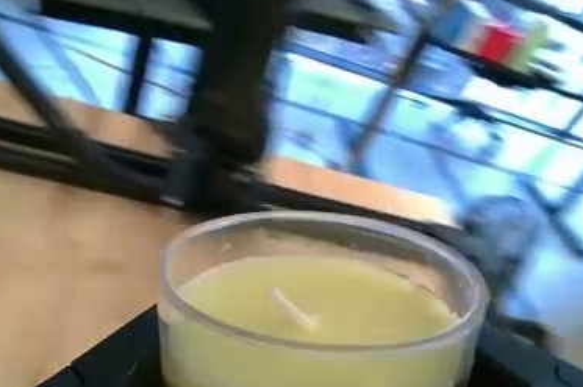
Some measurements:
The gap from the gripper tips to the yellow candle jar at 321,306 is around 0.6 inches.
